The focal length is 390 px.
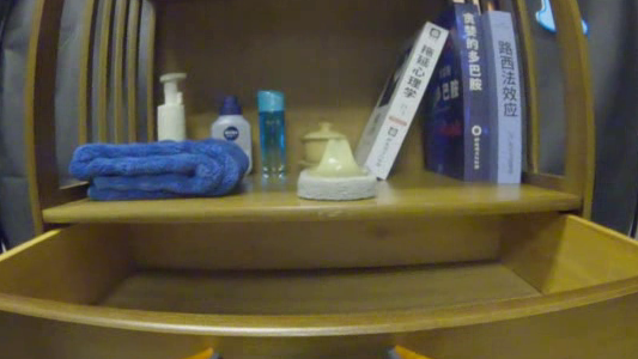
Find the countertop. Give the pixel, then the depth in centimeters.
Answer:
(492,199), 34.1 centimeters

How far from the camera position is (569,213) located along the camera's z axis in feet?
1.122

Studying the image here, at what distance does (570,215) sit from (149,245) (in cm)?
48.7

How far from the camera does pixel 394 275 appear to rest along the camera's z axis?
1.445 feet

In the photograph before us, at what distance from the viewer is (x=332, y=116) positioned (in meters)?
0.664

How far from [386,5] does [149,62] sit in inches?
17.11

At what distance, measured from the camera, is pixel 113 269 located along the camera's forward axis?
1.319ft

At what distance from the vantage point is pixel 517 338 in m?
0.142

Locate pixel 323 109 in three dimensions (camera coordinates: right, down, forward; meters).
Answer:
(0.009, -0.138, 0.663)

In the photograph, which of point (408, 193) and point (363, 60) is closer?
point (408, 193)

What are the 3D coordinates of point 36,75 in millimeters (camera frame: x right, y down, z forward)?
(-261, -118, 285)

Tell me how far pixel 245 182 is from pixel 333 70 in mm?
295

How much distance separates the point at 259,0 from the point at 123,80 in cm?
29.5

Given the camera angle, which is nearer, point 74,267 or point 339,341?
point 339,341

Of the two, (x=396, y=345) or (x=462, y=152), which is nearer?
(x=396, y=345)

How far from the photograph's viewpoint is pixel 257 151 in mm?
638

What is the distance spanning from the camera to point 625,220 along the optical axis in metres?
0.851

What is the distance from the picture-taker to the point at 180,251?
46.4cm
